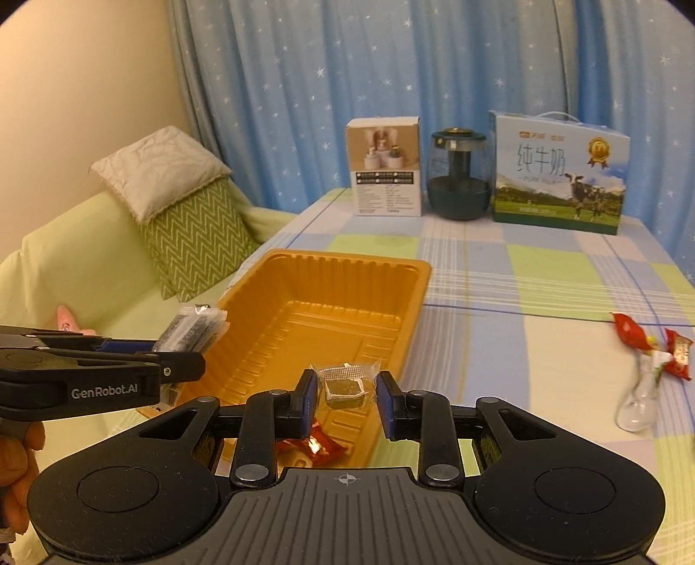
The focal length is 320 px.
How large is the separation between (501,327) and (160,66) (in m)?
1.719

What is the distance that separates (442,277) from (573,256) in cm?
24.3

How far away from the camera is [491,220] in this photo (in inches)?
22.32

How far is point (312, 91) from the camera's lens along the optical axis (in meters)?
0.900

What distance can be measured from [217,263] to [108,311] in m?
0.497

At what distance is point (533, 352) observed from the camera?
1.011 feet

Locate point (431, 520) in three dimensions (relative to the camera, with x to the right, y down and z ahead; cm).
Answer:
(1.4, 3.6, 4.4)

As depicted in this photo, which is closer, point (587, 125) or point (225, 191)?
point (587, 125)

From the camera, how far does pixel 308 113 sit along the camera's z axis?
0.993 m

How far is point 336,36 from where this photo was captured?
2.478 feet

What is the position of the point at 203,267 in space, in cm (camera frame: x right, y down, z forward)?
(-52.0, -12.4, 111.1)

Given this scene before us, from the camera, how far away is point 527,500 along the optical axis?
0.146 feet

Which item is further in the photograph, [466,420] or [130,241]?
[130,241]

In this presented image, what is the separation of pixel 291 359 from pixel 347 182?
33.91 inches

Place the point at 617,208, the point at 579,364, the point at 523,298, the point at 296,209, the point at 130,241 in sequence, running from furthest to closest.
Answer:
1. the point at 296,209
2. the point at 130,241
3. the point at 617,208
4. the point at 523,298
5. the point at 579,364

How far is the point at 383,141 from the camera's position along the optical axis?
0.537 metres

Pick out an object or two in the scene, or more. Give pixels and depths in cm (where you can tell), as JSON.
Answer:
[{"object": "clear wrapper", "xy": [639, 404]}, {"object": "milk carton", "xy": [560, 174], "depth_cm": 45.6}, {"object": "red wrapped candy", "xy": [315, 446], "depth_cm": 24.7}, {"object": "small clear-wrapped brown square snack", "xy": [345, 387]}, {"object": "dark glass jar", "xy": [458, 176]}, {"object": "white box", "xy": [385, 167], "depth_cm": 56.5}]

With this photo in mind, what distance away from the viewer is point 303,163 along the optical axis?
1.177 m
